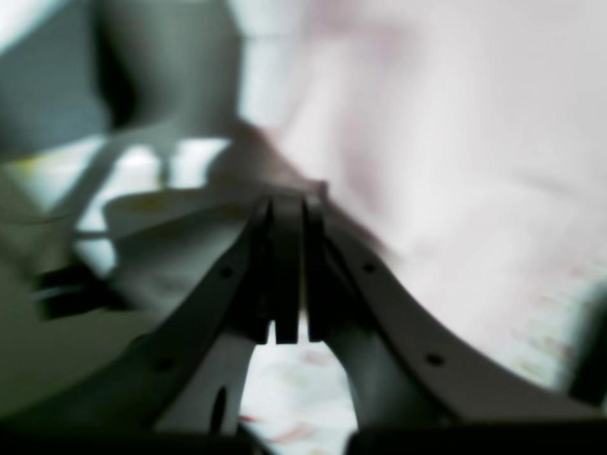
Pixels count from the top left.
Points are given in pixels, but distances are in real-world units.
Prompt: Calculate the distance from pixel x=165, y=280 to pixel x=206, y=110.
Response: I get 65 mm.

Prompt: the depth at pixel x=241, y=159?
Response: 125 mm.

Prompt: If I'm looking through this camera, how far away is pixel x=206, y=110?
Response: Depth: 114 mm.

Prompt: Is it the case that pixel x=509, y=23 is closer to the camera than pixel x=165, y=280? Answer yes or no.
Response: No

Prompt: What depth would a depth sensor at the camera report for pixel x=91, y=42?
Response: Looks like 94 mm.

